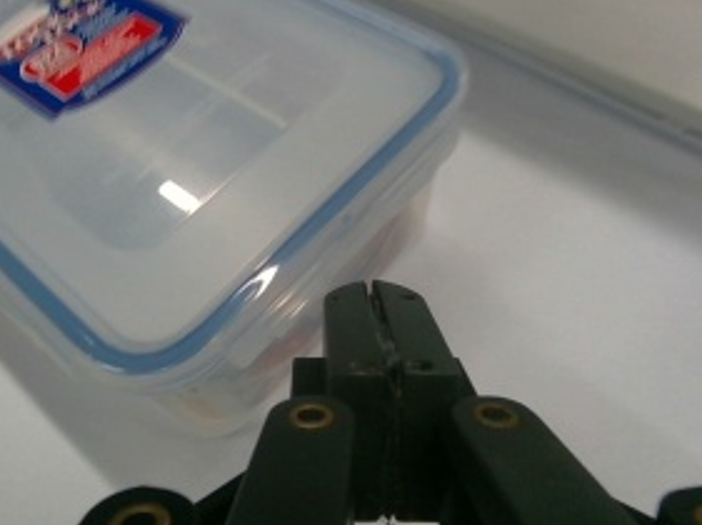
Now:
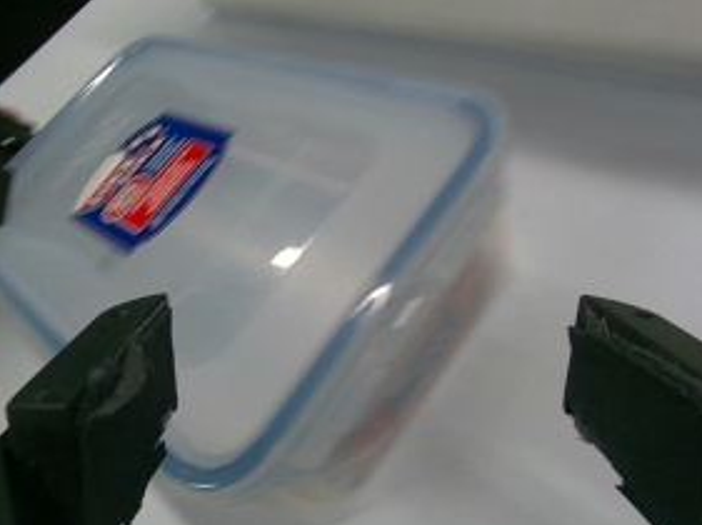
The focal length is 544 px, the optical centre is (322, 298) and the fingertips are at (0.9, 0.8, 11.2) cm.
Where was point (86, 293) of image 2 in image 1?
out of view
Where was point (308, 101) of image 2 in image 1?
[273, 9]
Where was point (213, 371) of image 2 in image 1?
[140, 258]
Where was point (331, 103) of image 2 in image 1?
[297, 18]
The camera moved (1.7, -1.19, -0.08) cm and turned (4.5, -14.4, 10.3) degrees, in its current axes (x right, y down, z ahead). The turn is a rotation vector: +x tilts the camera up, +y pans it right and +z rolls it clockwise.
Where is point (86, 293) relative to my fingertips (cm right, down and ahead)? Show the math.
In image 1: out of view, so can't triangulate
Depth by eye ≈ 16.2 cm
Right of the camera = (x − centre x) × depth ÷ focal length = (86 − 322) × 16.2 ÷ 544 = -7.0 cm
Down from the camera = (y − centre y) × depth ÷ focal length = (293 − 298) × 16.2 ÷ 544 = -0.1 cm
Offset = (right, down, depth) − fingertips = (-7.0, -0.1, 16.2) − (0.9, 0.8, 11.2) = (-7.9, -0.9, 5.0) cm
If I closed now, would that point be between the fingertips? no
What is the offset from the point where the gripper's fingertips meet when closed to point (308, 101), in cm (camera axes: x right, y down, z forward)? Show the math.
In image 1: (273, 9)
Lens distortion: small
Corrected for the turn = (273, 9) rotated by (-4.5, 14.4, -10.3) degrees = (364, 63)
Shift in x = 364 − 308 = 56 px
Pixels from centre = 364 − 322 = 42 px
Depth = (focal length × move right − pixels from centre × move ahead) ÷ shift = (544 × 1.7 − 42 × (-0.08)) ÷ 56 = (924.8 − (-3.36)) ÷ 56 = 928.16 ÷ 56 = 16.6 cm
Right of the camera = (x − centre x) × depth ÷ focal length = (308 − 322) × 16.6 ÷ 544 = -0.4 cm
Down from the camera = (y − centre y) × depth ÷ focal length = (101 − 298) × 16.6 ÷ 544 = -6.0 cm
Offset = (right, down, depth) − fingertips = (-0.4, -6.0, 16.6) − (0.9, 0.8, 11.2) = (-1.3, -6.8, 5.4) cm
If I closed now, would that point be between the fingertips? no
